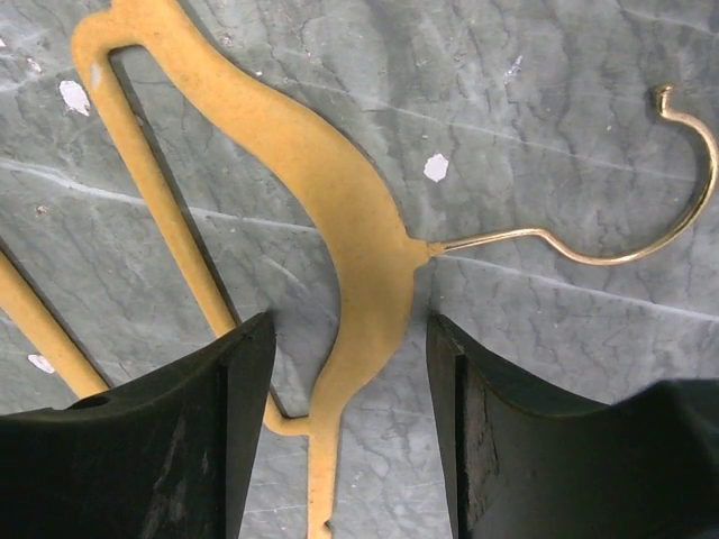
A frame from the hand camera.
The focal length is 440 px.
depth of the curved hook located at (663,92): 0.11 meters
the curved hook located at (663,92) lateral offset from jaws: 0.08 meters right
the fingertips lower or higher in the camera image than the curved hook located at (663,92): lower
